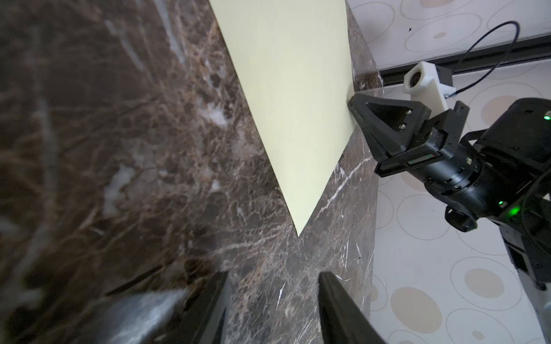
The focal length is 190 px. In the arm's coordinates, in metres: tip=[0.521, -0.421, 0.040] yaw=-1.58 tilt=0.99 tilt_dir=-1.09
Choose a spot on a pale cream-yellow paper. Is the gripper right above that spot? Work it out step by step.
Pale cream-yellow paper: at (285, 38)
Going straight down, the gripper lands at: (240, 265)
Gap right in the picture ≈ 0.040 m
Gap up in the picture ≈ 0.132 m
Picture right, in the arm's axes = (cos(yaw), sin(yaw)) = (cos(-1.58), sin(-1.58)) = (-0.009, -1.000)
Picture up, in the arm's axes = (-sin(yaw), cos(yaw)) = (1.000, -0.009)
Move = gap right × picture right + gap up × picture up = 0.040 × (-0.009, -1.000) + 0.132 × (1.000, -0.009) = (0.132, -0.041) m
New position = tip + move = (0.521, -0.421) + (0.132, -0.041) = (0.653, -0.462) m
Distance to move = √(0.132² + (-0.041)²) = 0.138 m
Lined up (within 0.02 m)? 0.138 ≥ 0.02, so no
